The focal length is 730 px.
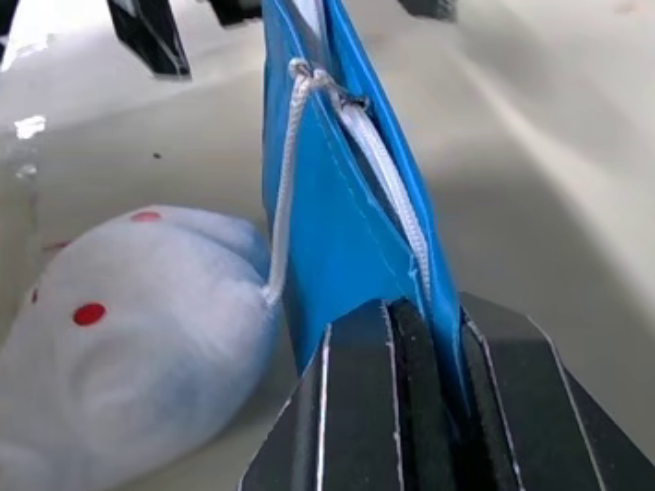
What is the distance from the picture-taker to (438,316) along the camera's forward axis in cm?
8.3

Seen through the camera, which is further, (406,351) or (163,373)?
(163,373)

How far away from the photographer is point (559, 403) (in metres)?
0.068

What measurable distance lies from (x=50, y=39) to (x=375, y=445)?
399 mm

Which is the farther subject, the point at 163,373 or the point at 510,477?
the point at 163,373

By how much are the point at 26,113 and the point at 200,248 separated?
7.91 inches

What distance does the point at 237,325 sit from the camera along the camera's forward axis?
6.70 inches

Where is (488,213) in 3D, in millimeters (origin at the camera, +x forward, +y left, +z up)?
(226, -50, 10)

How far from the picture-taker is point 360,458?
0.202 feet

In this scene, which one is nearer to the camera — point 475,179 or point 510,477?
point 510,477

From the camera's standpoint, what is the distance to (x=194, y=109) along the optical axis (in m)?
0.312

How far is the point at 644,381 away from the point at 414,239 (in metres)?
0.108

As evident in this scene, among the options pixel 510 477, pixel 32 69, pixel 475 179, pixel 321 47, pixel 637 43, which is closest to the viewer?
pixel 510 477

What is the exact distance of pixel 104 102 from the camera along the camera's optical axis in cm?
33.3

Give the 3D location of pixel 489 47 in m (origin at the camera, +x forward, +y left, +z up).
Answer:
(0.306, -0.068, 0.084)

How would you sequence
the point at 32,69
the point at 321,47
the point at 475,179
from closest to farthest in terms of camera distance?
1. the point at 321,47
2. the point at 475,179
3. the point at 32,69

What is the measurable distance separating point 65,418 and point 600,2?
282mm

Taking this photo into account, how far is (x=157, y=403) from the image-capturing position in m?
0.165

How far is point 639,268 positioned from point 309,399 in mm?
157

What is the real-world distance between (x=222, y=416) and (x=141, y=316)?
1.23 inches

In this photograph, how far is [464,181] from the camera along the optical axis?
0.240 meters

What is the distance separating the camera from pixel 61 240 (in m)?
0.262

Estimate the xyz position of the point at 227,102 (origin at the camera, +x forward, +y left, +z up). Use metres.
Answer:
(0.312, 0.043, 0.061)
